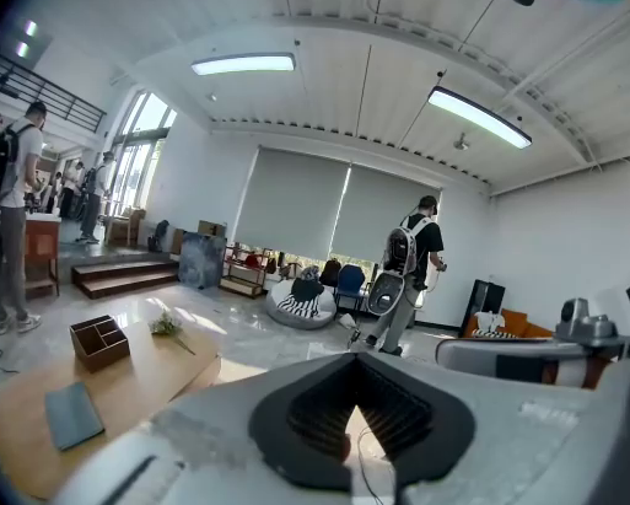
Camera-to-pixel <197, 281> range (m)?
Maybe 2.61 metres.
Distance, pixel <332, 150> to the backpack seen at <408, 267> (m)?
The distance is about 2.44 metres.
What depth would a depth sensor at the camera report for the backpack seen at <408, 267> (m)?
About 1.52 metres.
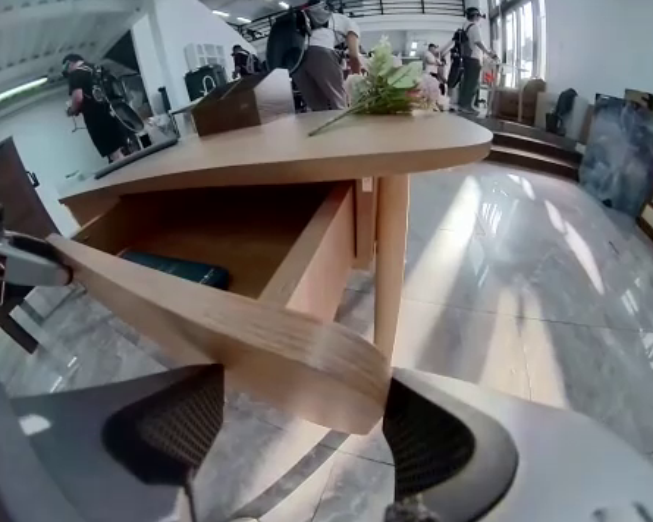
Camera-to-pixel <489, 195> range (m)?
Maybe 1.07 metres.
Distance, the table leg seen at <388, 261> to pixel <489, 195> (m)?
The distance is about 1.22 metres.
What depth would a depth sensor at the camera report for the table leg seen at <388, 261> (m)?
About 0.25 metres.
